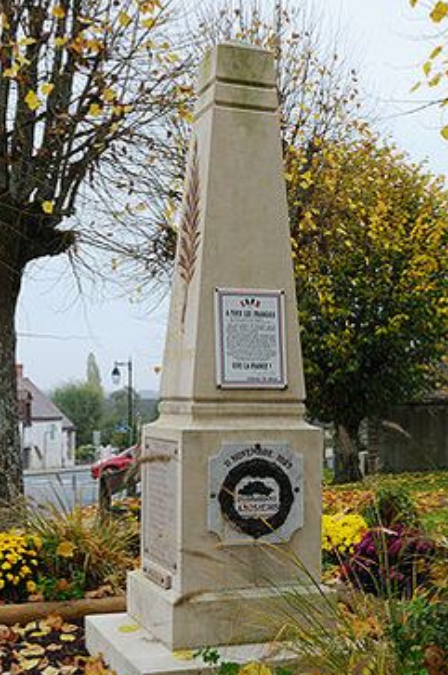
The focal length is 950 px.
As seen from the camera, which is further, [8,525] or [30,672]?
[8,525]

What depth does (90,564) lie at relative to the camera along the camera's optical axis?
22.9 feet

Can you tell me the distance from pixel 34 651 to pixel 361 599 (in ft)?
6.40

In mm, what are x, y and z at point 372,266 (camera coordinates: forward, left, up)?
(17472, -2745, 1303)

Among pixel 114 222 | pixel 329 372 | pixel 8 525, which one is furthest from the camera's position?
pixel 329 372

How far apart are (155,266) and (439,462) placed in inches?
309

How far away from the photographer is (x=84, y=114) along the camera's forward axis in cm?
979

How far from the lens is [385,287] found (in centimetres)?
1715

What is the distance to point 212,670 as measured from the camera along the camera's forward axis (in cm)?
431

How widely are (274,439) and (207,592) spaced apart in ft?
2.80

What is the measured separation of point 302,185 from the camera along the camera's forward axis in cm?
1668

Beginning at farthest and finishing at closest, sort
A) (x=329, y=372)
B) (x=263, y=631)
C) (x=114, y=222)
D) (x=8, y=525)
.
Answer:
(x=329, y=372) > (x=114, y=222) > (x=8, y=525) > (x=263, y=631)

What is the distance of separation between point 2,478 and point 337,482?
924 cm

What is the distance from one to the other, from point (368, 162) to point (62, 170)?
9850 mm

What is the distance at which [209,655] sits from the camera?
4.10 m

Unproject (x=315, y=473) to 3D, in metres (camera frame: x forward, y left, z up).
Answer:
(5.12, -0.49, -0.74)

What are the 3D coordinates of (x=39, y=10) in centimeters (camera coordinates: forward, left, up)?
(982, 185, 330)

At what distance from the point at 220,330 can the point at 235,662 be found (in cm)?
170

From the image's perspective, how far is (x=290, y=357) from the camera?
5.16 m

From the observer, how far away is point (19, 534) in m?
7.20

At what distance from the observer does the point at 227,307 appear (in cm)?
505

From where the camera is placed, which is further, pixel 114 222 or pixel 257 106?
pixel 114 222
